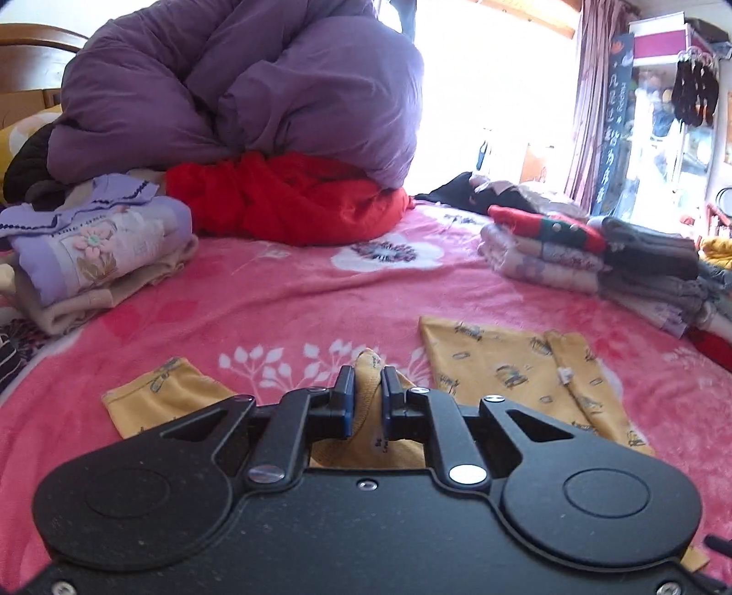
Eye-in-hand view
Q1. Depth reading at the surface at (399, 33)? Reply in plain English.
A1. That's 53.8 centimeters.

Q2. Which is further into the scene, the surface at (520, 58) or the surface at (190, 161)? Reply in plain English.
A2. the surface at (520, 58)

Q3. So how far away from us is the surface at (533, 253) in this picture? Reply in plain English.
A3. That's 52.4 centimeters.

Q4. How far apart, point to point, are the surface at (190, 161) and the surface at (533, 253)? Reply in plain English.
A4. Approximately 61.6 centimeters.

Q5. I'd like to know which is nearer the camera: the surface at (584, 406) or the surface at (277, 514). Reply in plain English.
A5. Pretty sure it's the surface at (277, 514).

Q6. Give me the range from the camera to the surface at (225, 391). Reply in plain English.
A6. It's about 24.0 centimeters away.

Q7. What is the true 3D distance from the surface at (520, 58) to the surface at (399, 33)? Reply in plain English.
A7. I get 306.2 centimeters.

